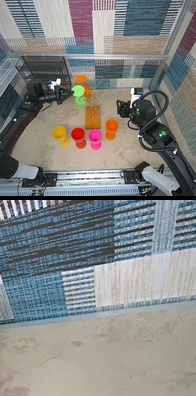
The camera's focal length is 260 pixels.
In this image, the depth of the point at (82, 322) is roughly 666 millimetres.
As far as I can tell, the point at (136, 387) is 540 millimetres from the camera.
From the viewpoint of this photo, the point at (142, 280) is 683 millimetres away.
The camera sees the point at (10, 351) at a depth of 608 millimetres.
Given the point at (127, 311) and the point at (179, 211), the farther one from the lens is the point at (127, 311).
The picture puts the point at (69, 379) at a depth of 551 millimetres.
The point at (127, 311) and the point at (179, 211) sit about 207 millimetres from each other.
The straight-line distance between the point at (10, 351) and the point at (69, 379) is 159 millimetres.
